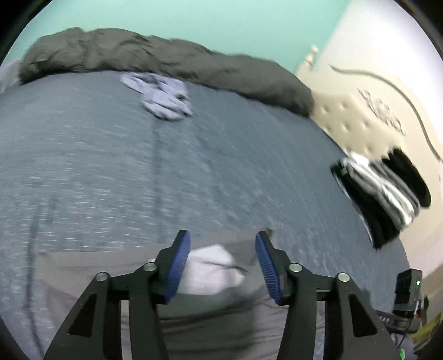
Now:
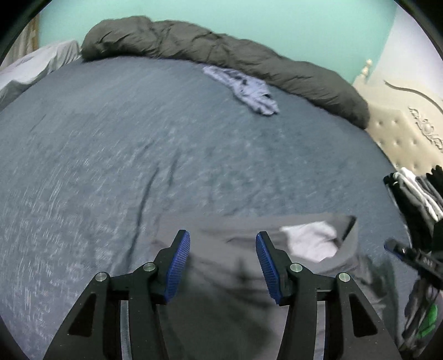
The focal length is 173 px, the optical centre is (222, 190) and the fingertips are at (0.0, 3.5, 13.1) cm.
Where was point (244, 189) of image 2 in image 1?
[113, 219]
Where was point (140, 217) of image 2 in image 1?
[30, 256]
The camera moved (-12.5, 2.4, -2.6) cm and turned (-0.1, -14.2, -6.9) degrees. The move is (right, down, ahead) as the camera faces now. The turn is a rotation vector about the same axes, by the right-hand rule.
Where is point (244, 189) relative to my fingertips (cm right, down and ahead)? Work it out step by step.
In image 1: (113, 219)
Lens distortion: too large to triangulate
Depth by eye ≈ 24.3 cm
Right of the camera = (x - centre x) × depth / focal length = (244 - 222) × 24.3 / 173 = 3.1 cm
Down from the camera = (y - centre y) × depth / focal length = (189 - 190) × 24.3 / 173 = -0.1 cm
Offset = (right, down, depth) - fingertips = (3.1, -0.1, 24.3) - (0.0, 3.5, 13.1) = (3.1, -3.6, 11.2) cm
Between the fingers? no
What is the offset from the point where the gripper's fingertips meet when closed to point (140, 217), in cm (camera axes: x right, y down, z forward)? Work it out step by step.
In image 1: (30, 256)
Lens distortion: too large to triangulate
Depth by eye ≈ 17.4 cm
Right of the camera ≈ -9.0 cm
Down from the camera ≈ 3.0 cm
Offset = (right, down, depth) - fingertips = (-9.0, 3.0, 17.4) - (0.0, 3.5, 13.1) = (-9.0, -0.5, 4.3) cm
Between the fingers? no
